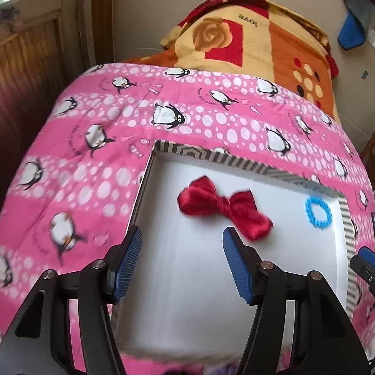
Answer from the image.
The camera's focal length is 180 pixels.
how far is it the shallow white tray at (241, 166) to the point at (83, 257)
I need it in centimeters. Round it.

Best guess: 22 centimeters.

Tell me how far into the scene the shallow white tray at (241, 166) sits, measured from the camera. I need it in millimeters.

220 millimeters from the camera.

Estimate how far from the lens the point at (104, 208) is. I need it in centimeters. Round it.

18 centimeters from the camera.

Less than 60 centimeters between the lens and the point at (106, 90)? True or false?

True

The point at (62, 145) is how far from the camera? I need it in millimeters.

Looks like 206 millimeters.

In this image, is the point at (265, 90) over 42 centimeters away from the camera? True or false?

False

